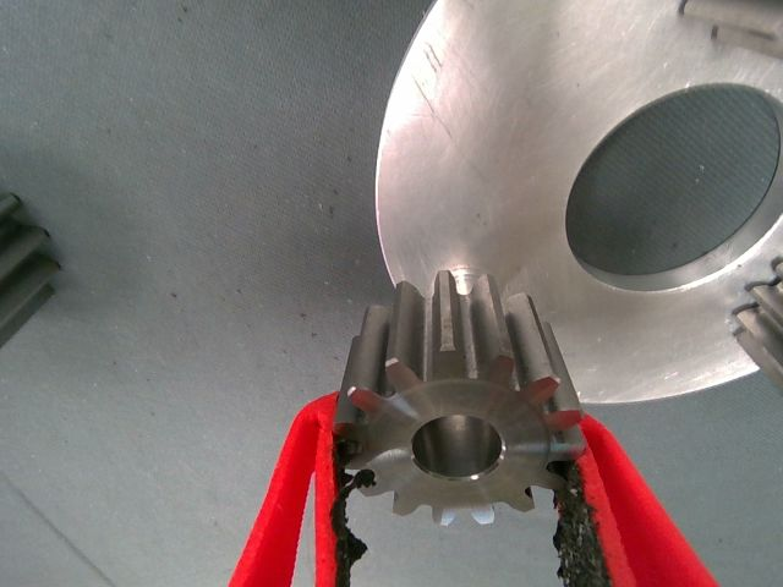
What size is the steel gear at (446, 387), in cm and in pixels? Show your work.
Real span: about 4.5 cm
Endpoints: (406, 283), (494, 513)
Span in pixels = sqrt((494 - 406)^2 + (513 - 283)^2) = 246 px
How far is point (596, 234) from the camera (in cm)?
11.9
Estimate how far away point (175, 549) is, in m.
0.219
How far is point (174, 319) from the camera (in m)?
0.138
